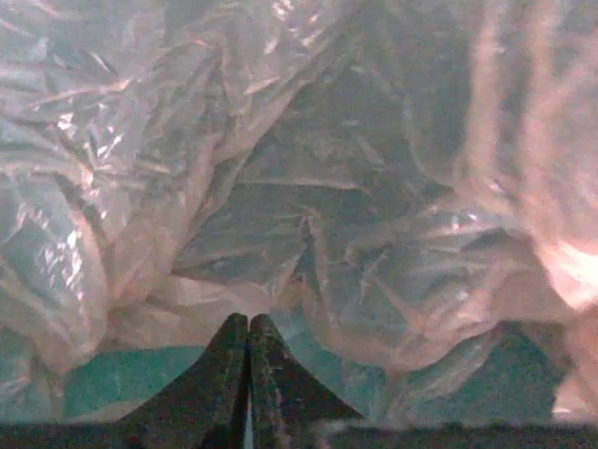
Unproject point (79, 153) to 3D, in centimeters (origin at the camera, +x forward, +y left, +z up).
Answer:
(20.7, 8.2, 2.6)

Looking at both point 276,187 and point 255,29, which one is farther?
point 276,187

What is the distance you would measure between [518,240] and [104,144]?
16.5 centimetres

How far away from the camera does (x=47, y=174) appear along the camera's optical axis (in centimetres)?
20.7

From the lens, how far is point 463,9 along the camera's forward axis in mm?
211

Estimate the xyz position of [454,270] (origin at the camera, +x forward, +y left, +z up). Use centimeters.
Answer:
(22.8, -6.1, -1.8)

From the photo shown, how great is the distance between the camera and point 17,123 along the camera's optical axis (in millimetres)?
205

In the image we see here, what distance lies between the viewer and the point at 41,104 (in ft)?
0.672

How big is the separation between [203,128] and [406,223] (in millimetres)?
87

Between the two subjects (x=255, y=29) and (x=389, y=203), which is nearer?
(x=255, y=29)

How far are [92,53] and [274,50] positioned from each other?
67 mm

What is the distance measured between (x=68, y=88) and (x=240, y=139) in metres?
0.066

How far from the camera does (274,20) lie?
20.4 centimetres

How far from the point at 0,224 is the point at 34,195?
1.7 cm

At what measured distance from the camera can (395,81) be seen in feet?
0.718

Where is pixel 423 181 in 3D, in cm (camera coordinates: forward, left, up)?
(22.6, -4.8, 1.7)

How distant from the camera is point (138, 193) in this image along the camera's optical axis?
0.690 feet

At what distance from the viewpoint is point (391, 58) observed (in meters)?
0.216

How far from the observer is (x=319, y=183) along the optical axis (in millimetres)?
227

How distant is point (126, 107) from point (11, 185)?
53mm
